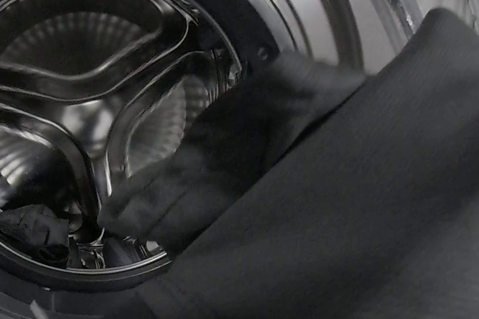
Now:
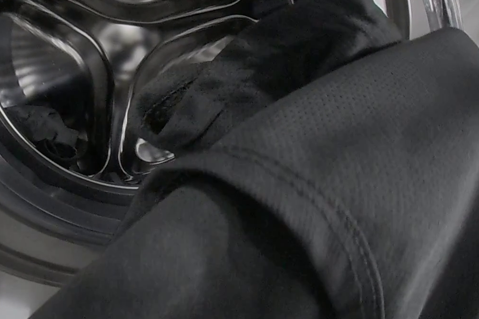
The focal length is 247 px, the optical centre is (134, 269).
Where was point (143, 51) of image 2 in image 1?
[109, 115]
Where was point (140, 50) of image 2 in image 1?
[106, 114]
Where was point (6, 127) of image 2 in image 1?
out of view
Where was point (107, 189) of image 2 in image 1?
[104, 276]
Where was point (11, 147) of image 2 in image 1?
[10, 268]
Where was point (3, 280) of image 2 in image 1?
out of view
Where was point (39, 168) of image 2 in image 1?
[39, 277]
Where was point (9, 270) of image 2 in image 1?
out of view
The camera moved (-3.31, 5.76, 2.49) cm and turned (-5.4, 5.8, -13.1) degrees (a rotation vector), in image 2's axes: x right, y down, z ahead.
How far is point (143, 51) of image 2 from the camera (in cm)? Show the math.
Match in image 1: (109, 115)
Lens distortion: too large to triangulate
Depth ~ 31.5 cm
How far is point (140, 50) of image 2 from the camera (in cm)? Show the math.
Match in image 1: (106, 114)
Lens distortion: too large to triangulate
Depth ~ 31.3 cm
